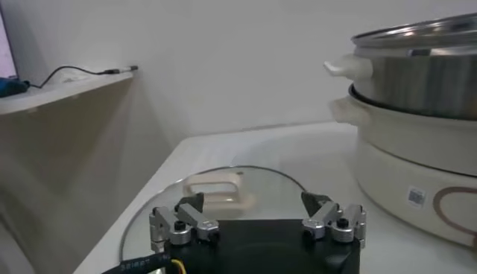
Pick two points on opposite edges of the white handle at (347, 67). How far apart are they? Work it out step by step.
Real size ~ 5.8 cm
Edge pixels: (324, 67), (372, 67)
Size in the image = 372 - 324 = 48 px
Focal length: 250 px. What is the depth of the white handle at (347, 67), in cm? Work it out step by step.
Depth = focal length * real size / size in the image = 250 * 5.8 / 48 = 30.2 cm
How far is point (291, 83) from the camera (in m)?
0.634
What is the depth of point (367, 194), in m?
0.361
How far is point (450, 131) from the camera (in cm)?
22.2
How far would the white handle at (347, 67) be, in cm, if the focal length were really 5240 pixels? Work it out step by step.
Depth = focal length * real size / size in the image = 5240 * 5.8 / 48 = 633.2 cm
